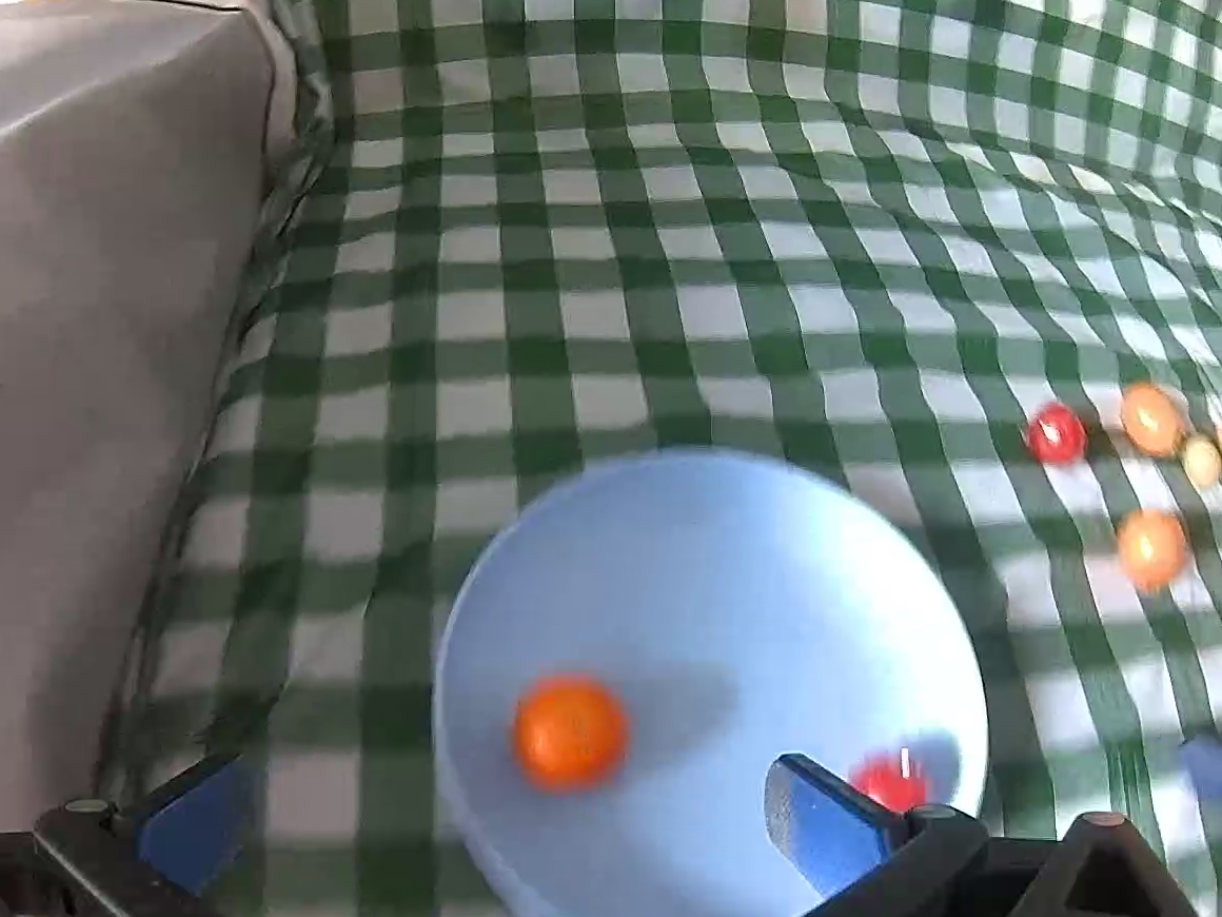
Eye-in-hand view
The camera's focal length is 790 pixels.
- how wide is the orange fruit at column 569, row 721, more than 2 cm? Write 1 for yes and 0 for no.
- 1
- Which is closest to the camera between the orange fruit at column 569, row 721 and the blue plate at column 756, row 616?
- The orange fruit is the nearer one.
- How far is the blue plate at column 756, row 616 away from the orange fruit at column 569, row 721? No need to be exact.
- Roughly 0.09 m in a straight line.
